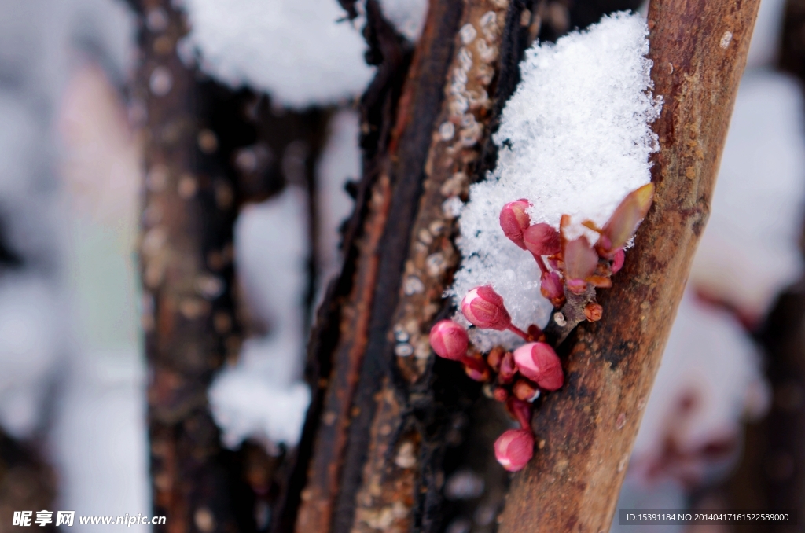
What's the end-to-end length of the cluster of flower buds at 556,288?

approx. 4.3 cm

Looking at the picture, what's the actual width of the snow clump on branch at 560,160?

approx. 2.4 cm

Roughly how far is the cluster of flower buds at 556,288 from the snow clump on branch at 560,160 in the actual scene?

approx. 1.9 cm

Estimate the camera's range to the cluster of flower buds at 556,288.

approx. 8.2 cm

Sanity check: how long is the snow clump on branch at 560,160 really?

approx. 5.3 cm

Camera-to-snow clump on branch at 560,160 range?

approx. 8.8 cm

